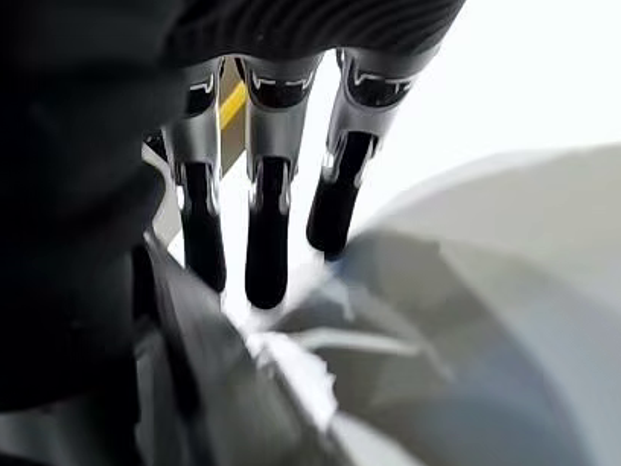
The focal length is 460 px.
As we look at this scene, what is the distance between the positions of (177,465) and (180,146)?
0.08 meters

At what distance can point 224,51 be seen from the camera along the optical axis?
7.8cm

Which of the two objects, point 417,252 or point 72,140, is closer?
point 72,140

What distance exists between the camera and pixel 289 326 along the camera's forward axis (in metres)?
0.14

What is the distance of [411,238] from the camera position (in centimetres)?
12.9

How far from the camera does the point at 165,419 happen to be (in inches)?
3.28

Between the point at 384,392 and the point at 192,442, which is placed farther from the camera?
the point at 384,392

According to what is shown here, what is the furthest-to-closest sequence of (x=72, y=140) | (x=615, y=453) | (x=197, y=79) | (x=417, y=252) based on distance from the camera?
(x=417, y=252) → (x=197, y=79) → (x=615, y=453) → (x=72, y=140)

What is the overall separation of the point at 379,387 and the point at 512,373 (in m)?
0.03

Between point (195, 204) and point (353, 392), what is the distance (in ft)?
0.23

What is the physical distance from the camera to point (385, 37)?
3.68 inches

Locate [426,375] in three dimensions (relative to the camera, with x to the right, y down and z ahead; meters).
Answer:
(0.025, 0.032, 0.104)

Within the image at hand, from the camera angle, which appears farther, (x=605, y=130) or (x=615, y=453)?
(x=605, y=130)

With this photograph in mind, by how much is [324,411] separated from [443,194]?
0.06 metres

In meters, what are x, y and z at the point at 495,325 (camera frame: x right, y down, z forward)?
(0.037, 0.019, 0.100)

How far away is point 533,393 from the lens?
0.289 ft

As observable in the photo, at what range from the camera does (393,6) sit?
3.34 inches

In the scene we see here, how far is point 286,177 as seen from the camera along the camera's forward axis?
0.14 meters

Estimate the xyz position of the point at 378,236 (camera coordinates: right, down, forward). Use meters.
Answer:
(0.019, 0.002, 0.139)

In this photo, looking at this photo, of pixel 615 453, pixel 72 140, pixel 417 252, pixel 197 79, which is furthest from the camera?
pixel 417 252

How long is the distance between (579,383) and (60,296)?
3.36 inches

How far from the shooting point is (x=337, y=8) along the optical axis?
81 millimetres
